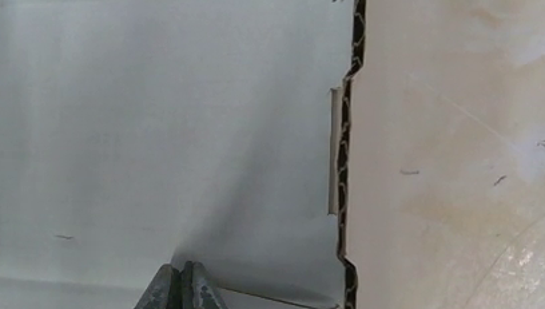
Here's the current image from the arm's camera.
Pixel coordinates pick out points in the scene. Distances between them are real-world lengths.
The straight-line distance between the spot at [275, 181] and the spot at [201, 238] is one inch.
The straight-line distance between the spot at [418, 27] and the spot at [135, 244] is three inches.
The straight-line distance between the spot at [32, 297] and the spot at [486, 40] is five inches.
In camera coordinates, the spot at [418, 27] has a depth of five inches.
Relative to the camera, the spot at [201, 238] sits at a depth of six inches.
